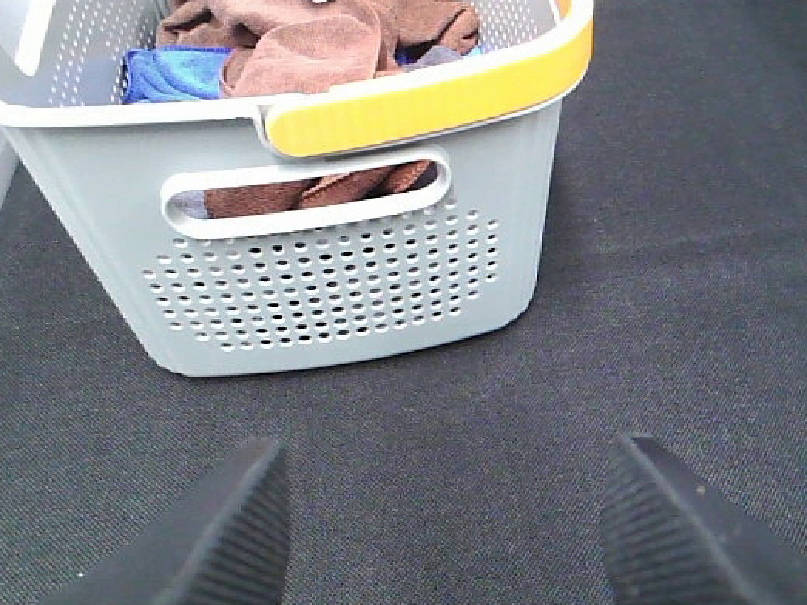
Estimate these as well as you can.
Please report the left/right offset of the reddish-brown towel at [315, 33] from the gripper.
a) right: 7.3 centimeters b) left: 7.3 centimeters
b
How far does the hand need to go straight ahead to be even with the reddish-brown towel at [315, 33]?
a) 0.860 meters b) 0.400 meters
b
